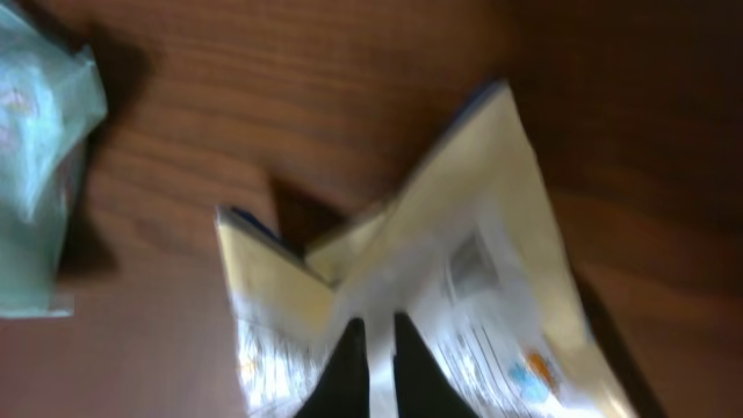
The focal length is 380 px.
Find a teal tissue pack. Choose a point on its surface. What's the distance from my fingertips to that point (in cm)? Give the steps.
Where the fingertips would meet: at (367, 345), depth ≈ 9.5 cm
Teal tissue pack: at (52, 98), depth ≈ 12.7 cm
Forward = object depth - fingertip depth = 12.7 - 9.5 = 3.2 cm
Right of the fingertips ≈ -10.7 cm
Down from the fingertips ≈ -7.2 cm
Distance = √(forward² + right² + down²) = √(3.2² + (-10.7)² + (-7.2)²) = 13.3 cm
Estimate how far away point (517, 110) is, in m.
0.153
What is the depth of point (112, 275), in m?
0.165
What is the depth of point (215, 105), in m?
0.161
